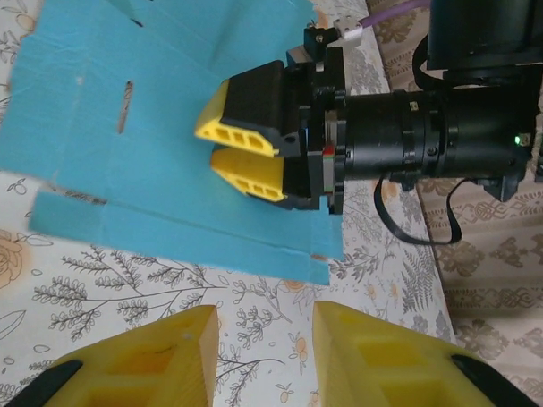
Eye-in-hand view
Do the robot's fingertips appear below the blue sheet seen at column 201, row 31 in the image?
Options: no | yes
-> yes
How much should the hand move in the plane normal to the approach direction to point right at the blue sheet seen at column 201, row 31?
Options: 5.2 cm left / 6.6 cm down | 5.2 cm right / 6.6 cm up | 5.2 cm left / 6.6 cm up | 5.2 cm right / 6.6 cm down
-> 5.2 cm left / 6.6 cm up
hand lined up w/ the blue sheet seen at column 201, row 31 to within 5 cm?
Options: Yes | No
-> No
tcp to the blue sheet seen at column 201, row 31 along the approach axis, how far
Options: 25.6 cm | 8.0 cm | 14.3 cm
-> 25.6 cm
